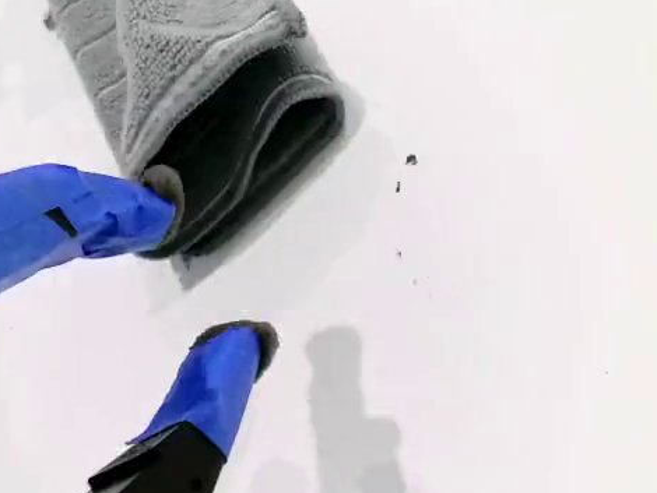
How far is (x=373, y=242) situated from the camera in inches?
7.42

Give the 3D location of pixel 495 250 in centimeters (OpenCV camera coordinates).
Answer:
(4.3, 0.1, 16.7)

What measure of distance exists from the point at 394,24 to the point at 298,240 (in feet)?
0.24

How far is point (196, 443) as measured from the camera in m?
0.09

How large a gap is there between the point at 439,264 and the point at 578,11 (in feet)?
0.24

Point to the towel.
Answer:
(196, 43)

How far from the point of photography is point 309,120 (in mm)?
202

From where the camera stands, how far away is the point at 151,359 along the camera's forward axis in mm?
229

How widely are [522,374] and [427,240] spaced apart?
0.04 meters

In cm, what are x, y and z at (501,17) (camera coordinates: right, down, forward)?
(4.8, -6.4, 18.1)

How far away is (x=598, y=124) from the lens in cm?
16.0

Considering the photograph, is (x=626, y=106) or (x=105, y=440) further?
(x=105, y=440)

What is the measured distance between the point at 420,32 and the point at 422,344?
0.309 feet

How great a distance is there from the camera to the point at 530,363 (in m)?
0.15

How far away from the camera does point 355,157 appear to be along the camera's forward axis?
0.653 feet

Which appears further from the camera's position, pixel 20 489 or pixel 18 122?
pixel 18 122

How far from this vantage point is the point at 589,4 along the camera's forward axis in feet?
0.55

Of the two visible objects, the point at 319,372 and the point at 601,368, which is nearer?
the point at 601,368
